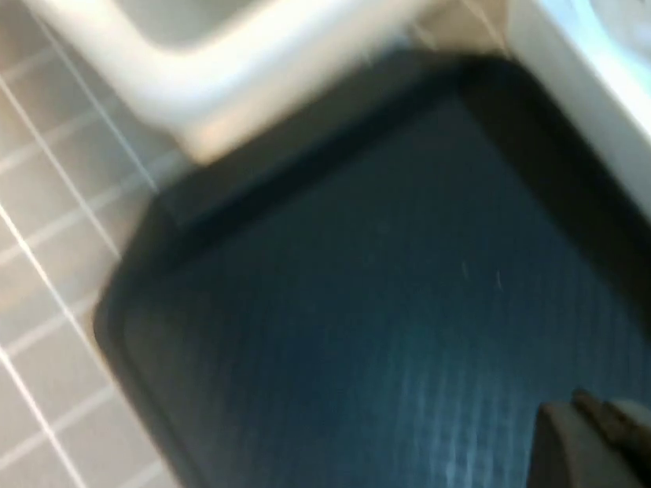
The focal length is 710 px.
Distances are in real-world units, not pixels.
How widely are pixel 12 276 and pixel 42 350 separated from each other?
47 millimetres

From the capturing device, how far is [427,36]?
0.460 m

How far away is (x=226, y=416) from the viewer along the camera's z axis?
0.384 m

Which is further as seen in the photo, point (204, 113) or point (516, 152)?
point (516, 152)

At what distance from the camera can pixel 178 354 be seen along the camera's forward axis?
1.287 feet

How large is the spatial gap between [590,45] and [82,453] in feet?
1.118

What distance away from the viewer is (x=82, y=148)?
0.426 m

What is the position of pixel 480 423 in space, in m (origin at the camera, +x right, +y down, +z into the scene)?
(0.086, 0.099, 0.392)

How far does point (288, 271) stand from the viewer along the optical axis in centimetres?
40.9

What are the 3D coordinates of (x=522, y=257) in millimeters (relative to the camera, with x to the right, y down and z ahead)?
(116, 8, 422)

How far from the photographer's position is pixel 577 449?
0.093 m

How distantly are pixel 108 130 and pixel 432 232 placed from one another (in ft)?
0.666

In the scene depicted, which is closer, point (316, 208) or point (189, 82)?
point (189, 82)

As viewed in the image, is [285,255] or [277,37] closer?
[277,37]

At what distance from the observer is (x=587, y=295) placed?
419mm

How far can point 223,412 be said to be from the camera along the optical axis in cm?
38.4

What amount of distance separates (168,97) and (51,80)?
190 mm

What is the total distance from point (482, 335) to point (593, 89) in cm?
14.5

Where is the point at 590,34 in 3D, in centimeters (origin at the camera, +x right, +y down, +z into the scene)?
(13.8, -10.9, 37.8)

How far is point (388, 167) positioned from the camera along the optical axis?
17.01 inches

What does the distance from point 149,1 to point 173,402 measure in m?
0.253
